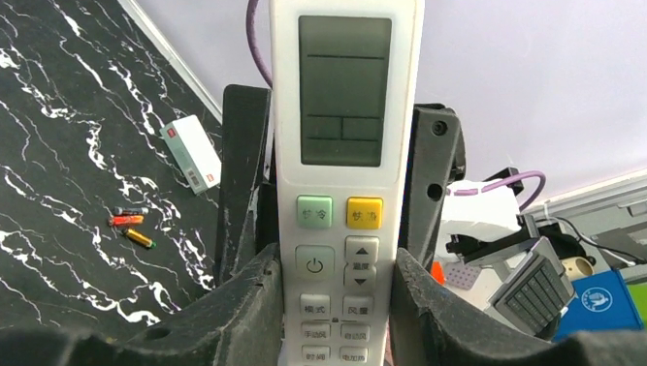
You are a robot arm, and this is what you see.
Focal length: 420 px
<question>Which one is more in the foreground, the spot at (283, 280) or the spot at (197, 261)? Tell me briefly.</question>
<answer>Closer: the spot at (283, 280)</answer>
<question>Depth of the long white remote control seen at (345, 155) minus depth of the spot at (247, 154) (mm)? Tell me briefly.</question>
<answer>Just about -90 mm.</answer>
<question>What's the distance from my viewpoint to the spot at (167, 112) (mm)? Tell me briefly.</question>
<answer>About 679 mm from the camera.</answer>
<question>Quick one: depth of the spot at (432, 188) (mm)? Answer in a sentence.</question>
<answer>I'd say 206 mm.</answer>
